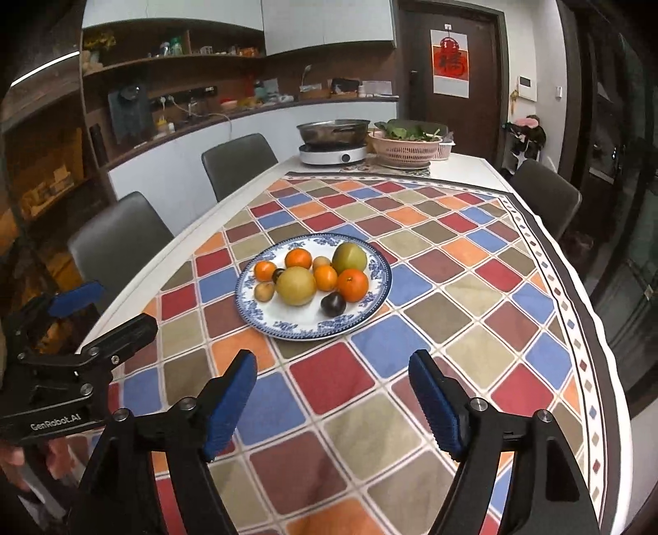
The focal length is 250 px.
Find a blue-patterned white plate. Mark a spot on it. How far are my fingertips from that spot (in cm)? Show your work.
Where the fingertips would meet: at (334, 353), depth ~ 12.9 cm
Blue-patterned white plate: at (284, 322), depth ~ 29.5 cm
Forward = object depth - fingertip depth = 29.5 - 12.9 = 16.6 cm
Right of the fingertips ~ -5.8 cm
Down from the fingertips ~ 0.9 cm
Straight-line distance = sqrt(forward**2 + right**2 + down**2) = sqrt(16.6**2 + (-5.8)**2 + 0.9**2) = 17.6 cm
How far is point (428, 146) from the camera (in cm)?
64.0
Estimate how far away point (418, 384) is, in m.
0.10
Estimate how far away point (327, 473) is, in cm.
17.3
